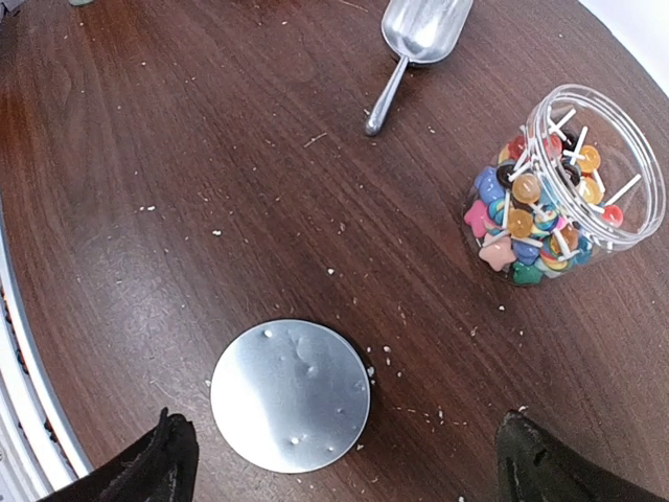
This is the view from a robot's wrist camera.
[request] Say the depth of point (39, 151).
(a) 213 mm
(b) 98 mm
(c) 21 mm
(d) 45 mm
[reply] a
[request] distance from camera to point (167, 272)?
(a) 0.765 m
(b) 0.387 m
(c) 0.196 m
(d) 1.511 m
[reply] c
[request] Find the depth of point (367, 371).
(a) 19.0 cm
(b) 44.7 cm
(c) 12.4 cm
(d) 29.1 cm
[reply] a
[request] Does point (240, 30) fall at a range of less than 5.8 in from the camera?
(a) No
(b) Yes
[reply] a
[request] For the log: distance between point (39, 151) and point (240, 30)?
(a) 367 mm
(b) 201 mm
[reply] b
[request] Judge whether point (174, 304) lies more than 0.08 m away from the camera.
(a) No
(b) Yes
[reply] b
